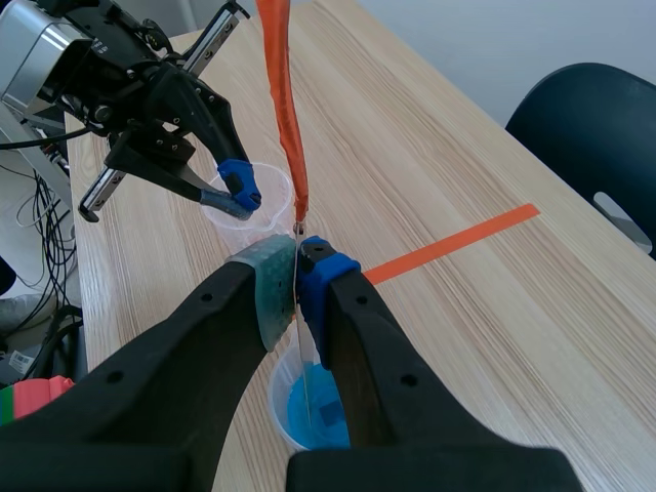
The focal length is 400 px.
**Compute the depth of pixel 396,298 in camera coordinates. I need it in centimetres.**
Somewhere near 43.5 centimetres.

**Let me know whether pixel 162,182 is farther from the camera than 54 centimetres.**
No

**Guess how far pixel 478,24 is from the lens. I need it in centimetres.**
Close to 98.3 centimetres.

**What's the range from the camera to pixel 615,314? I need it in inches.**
I'd estimate 16.2 inches.

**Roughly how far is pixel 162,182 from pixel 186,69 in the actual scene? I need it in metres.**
approx 0.071 metres

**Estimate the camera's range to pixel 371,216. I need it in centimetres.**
Roughly 50.3 centimetres from the viewpoint.

